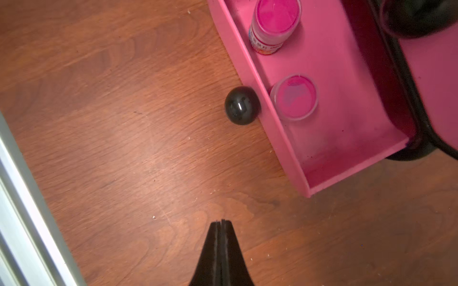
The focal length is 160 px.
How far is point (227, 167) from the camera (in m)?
0.162
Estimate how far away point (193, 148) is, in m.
0.158
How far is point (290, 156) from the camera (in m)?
0.123
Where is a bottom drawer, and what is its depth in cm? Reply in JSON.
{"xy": [346, 138], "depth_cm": 16.2}
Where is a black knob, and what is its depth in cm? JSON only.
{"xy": [242, 105], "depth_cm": 12.7}
